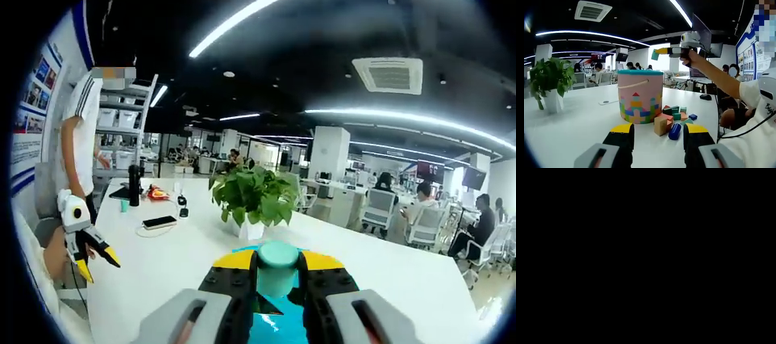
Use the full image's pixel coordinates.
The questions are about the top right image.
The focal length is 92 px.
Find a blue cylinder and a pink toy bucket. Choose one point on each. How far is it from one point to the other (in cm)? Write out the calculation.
Blue cylinder: pixel (675, 131), depth: about 25.1 cm
Pink toy bucket: pixel (639, 100), depth: about 31.8 cm
Difference in the image plane: about 14.6 cm
Depth difference = 31.8 - 25.1 = 6.7 cm
Straight-line distance = sqrt(difference in the image plane^2 + depth difference^2) = sqrt(14.6^2 + 6.7^2) = 16.1 cm
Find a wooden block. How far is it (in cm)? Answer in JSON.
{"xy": [660, 125], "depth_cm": 25.9}
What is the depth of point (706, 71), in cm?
34.3
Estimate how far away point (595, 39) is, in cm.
394.0
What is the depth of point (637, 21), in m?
2.916
